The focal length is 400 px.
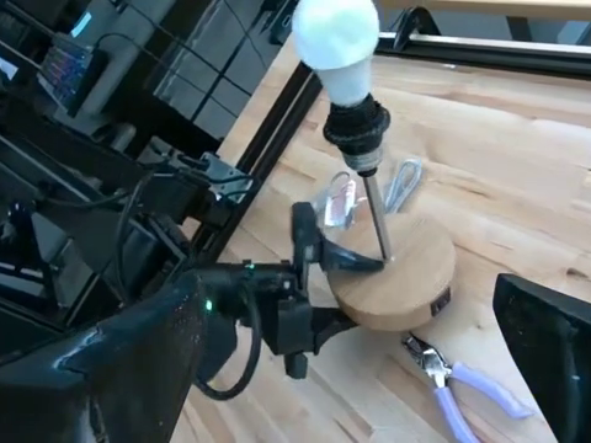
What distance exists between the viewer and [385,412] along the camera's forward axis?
16.69 inches

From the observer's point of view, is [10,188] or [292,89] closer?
[10,188]

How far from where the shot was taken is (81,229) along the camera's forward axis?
0.370 meters

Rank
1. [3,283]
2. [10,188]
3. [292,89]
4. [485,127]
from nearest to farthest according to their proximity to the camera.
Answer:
1. [10,188]
2. [485,127]
3. [292,89]
4. [3,283]

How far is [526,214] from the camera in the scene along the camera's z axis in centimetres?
40.9

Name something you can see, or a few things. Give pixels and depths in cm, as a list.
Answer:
- wooden disc (395, 277): 41.6 cm
- lightbulb (336, 36): 25.3 cm

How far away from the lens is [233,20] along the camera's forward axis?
271.1cm

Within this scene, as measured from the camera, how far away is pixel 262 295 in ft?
1.180

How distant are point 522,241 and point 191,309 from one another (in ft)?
1.323

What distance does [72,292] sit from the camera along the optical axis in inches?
112.77

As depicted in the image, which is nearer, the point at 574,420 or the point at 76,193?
the point at 574,420

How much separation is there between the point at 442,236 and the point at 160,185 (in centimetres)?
38.2

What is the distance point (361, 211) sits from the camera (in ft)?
1.749

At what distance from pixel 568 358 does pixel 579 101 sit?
0.456m

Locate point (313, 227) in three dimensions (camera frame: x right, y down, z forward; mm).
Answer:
(17, 5, 370)

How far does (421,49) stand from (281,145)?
27.5 centimetres

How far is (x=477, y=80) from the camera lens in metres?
0.510

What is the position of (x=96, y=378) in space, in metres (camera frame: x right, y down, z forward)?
(-0.030, 0.024, 0.062)
